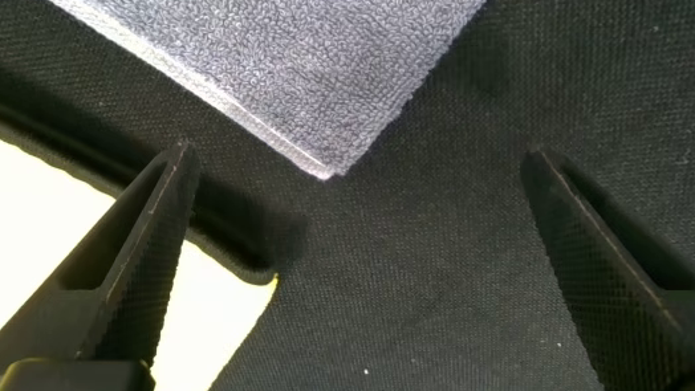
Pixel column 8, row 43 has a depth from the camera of 13.2 cm.
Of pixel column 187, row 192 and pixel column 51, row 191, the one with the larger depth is pixel column 51, row 191.
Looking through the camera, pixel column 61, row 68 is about 13.6 cm away.
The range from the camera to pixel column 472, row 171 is 15.0 cm.
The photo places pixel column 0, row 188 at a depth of 14.6 cm.
